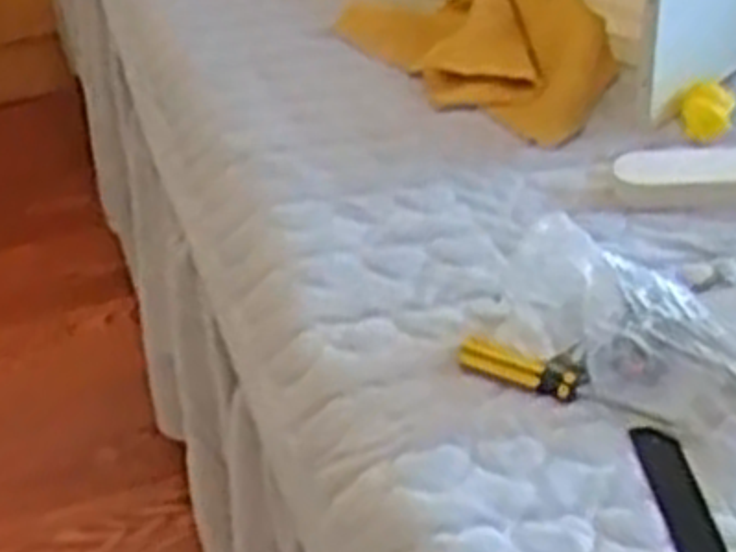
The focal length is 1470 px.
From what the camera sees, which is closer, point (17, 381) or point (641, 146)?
point (641, 146)

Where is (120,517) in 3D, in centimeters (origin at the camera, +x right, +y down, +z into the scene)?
(-22.1, 21.6, 132.3)

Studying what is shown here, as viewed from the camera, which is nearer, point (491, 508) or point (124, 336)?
point (491, 508)

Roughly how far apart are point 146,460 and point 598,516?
73.2 centimetres

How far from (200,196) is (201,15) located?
0.227 m

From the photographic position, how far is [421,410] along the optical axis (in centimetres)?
76.8

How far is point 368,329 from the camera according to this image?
0.849 metres

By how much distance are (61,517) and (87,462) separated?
0.205 feet

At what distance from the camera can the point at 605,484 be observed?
0.728 m

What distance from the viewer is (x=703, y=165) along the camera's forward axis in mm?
934

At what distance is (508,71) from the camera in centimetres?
106.4

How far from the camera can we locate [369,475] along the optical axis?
29.15 inches

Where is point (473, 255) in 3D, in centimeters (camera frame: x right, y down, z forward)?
(6.5, -1.2, 89.9)

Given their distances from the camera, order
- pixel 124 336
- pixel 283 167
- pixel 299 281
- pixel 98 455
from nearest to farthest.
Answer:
pixel 299 281, pixel 283 167, pixel 98 455, pixel 124 336

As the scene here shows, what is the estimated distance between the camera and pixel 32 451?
143.2 cm

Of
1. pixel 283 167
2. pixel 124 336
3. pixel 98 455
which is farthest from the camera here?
pixel 124 336

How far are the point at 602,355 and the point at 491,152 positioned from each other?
0.866 feet

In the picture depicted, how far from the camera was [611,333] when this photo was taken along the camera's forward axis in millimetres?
768

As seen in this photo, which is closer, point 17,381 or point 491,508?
point 491,508

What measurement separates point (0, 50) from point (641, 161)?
1.040 meters

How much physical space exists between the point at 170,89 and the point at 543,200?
31.8cm

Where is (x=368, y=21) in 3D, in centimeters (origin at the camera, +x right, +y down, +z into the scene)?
(0.0, -20.5, 117.6)

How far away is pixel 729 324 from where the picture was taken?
81.0 cm
